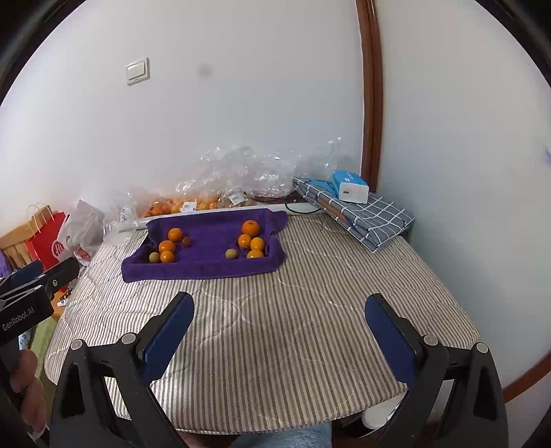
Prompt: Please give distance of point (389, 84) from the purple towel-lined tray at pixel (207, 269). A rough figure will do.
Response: 77 cm

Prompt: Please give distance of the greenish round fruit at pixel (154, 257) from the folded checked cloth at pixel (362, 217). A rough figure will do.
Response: 50 cm

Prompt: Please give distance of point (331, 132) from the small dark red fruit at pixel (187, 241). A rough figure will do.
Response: 59 cm

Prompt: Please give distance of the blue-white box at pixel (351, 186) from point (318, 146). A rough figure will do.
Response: 23 cm

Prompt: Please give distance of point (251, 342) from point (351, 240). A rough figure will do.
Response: 34 cm

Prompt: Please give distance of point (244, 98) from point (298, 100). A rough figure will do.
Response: 18 cm

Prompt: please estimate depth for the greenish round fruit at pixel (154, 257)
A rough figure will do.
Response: 43 cm

